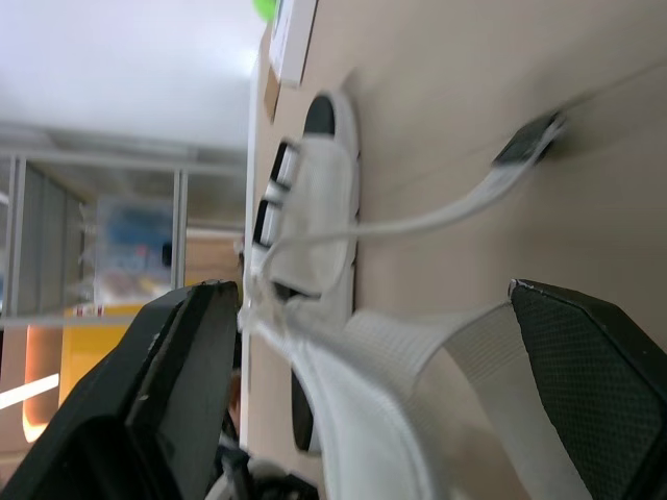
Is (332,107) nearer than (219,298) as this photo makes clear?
No

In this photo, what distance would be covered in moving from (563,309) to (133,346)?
0.076 m

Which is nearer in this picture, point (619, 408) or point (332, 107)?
point (619, 408)

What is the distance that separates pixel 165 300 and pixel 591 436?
79mm

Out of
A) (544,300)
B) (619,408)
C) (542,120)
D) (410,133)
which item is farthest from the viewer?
(410,133)

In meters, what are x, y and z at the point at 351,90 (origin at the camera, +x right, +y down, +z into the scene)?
(0.012, -0.127, 0.318)

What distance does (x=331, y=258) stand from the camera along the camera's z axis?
0.906ft

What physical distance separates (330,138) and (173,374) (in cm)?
24.5

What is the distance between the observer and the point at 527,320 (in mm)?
92

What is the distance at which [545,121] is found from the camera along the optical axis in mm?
127

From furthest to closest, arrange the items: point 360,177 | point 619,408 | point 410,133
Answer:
1. point 360,177
2. point 410,133
3. point 619,408

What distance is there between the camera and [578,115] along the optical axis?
12.9cm

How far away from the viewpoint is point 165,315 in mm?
71

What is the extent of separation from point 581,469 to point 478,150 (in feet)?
0.432

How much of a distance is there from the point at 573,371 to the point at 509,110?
0.116m

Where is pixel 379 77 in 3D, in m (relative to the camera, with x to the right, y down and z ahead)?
(0.029, -0.118, 0.274)

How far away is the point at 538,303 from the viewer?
0.087 m

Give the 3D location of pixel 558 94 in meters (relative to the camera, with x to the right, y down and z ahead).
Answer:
(0.074, -0.054, 0.137)

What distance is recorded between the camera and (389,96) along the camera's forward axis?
0.849 ft

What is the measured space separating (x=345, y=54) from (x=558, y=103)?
9.34 inches

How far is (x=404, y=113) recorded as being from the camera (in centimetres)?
24.0

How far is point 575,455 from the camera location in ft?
0.244
